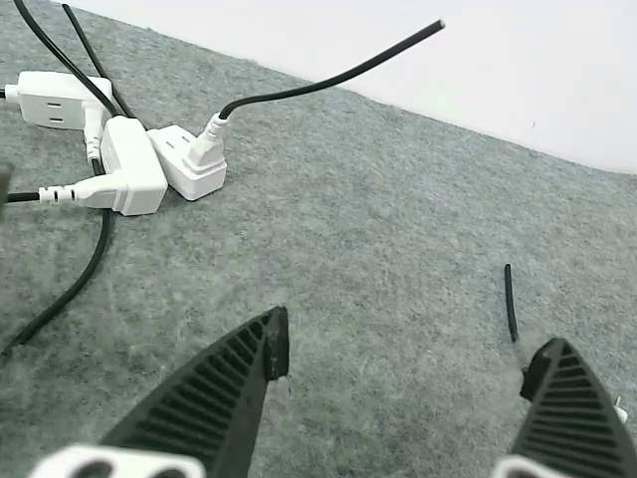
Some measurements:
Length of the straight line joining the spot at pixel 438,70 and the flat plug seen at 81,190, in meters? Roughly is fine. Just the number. 0.34
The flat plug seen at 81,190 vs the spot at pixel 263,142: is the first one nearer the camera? Yep
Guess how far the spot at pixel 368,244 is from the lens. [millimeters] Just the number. 279
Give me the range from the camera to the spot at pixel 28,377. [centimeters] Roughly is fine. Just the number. 18
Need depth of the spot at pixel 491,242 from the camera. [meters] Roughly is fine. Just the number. 0.31
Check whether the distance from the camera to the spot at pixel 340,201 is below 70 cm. Yep
